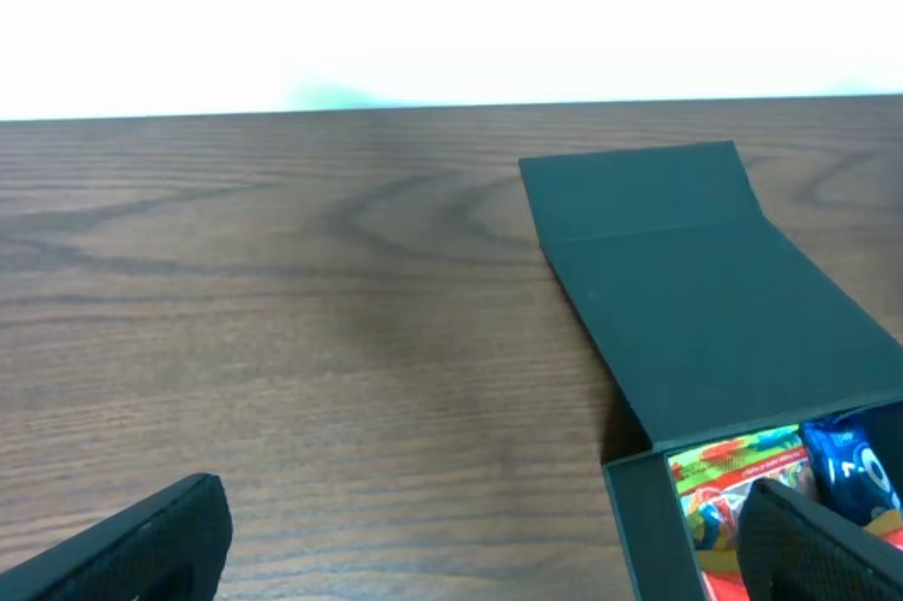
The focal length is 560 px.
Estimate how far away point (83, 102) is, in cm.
41.2
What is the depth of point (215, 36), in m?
0.39
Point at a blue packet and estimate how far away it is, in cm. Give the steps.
Pixel: (859, 495)
Endpoints: (820, 487), (878, 462)
Span in pixels = √((878 - 820)² + (487 - 462)²) = 63 px
Actual span ≈ 3.9 cm
Distance from the camera = focal length · actual span / span in pixels = 560 · 3.9 / 63 = 34.7 cm
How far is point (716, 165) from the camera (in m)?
0.48
